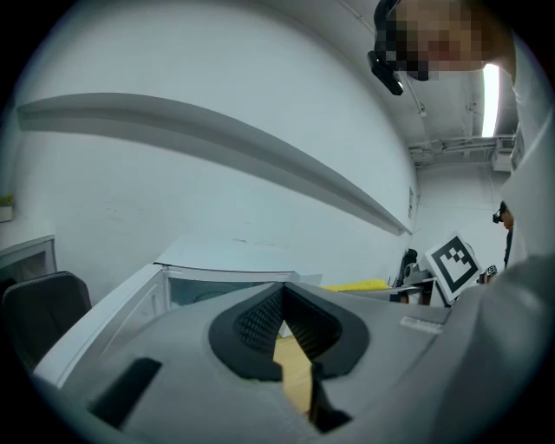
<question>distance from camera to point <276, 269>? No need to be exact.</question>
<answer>36 cm</answer>
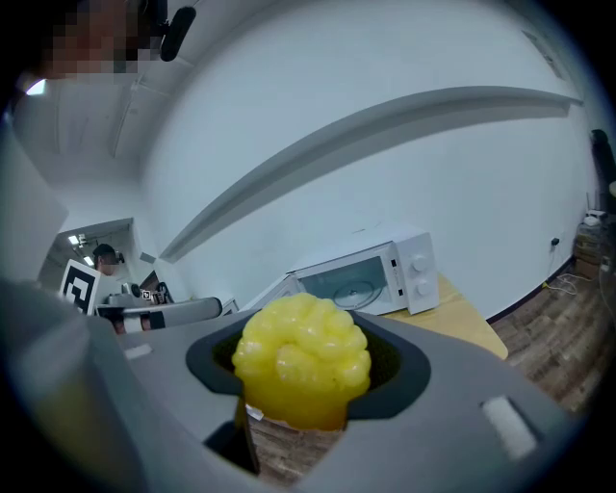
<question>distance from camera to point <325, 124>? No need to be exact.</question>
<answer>53 cm</answer>
